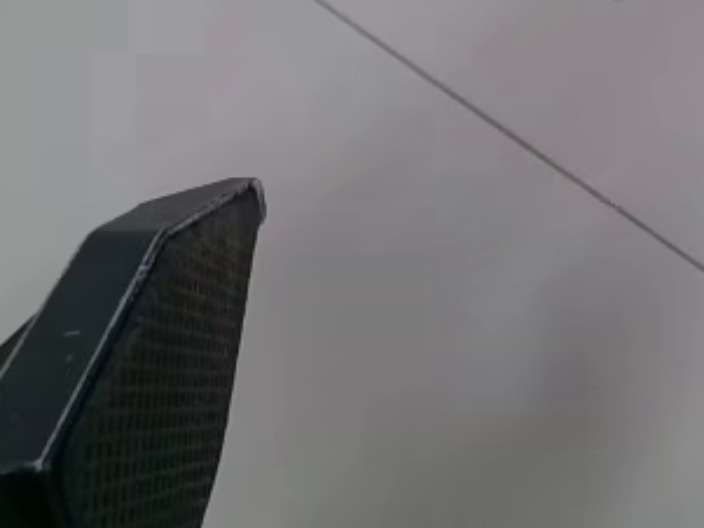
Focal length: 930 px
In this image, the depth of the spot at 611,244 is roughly 229 millimetres.
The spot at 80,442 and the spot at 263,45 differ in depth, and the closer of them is the spot at 80,442.
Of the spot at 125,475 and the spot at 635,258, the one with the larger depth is the spot at 635,258.
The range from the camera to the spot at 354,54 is 258 millimetres.
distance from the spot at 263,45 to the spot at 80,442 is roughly 208 millimetres
